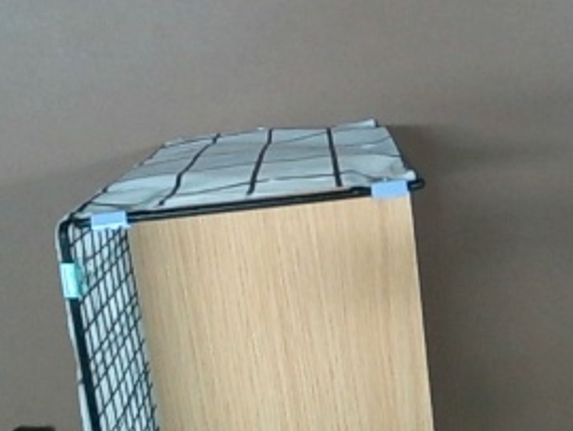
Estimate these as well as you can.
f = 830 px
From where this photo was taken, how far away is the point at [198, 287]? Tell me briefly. 408 mm, roughly.
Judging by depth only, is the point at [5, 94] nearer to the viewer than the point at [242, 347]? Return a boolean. False
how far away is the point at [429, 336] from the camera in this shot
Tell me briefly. 588 mm or so.
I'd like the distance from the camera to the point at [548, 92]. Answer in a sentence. I'd estimate 549 mm.
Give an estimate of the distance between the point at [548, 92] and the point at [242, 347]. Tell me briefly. ~284 mm
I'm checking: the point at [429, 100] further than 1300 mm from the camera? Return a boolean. False
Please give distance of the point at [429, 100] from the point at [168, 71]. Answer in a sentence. The distance is about 178 mm.
